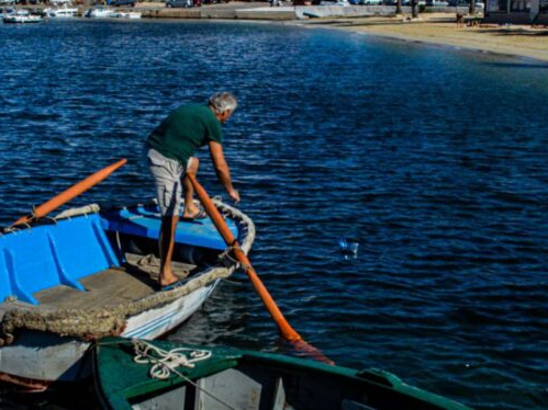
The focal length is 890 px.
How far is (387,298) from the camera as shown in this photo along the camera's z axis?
14.2m

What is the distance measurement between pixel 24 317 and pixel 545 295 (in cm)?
859

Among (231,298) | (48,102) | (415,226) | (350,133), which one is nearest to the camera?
(231,298)

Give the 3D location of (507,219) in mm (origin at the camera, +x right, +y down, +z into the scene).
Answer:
(4878, 310, 18744)

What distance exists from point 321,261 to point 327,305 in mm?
2167

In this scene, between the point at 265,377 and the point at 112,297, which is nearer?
the point at 265,377

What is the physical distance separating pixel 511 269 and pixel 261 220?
5.27 m

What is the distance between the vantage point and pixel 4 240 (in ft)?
39.7

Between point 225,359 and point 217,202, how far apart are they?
6.08 m

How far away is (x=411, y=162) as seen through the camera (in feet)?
80.6

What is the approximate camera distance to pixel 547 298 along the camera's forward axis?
14315 mm

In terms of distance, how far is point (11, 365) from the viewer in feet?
32.8

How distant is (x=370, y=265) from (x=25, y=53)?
2245 inches

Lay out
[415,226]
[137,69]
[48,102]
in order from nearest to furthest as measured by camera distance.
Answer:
[415,226] → [48,102] → [137,69]

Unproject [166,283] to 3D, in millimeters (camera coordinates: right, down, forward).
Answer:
(-1509, 1101, 12413)

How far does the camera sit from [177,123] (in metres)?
11.6

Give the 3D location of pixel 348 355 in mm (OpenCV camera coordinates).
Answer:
(1016, 2057, 12149)

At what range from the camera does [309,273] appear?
50.3 feet

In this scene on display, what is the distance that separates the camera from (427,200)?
2035 cm

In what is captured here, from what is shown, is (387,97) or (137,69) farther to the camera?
(137,69)

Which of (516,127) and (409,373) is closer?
(409,373)

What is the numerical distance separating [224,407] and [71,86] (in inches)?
1454

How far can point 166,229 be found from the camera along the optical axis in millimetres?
12273
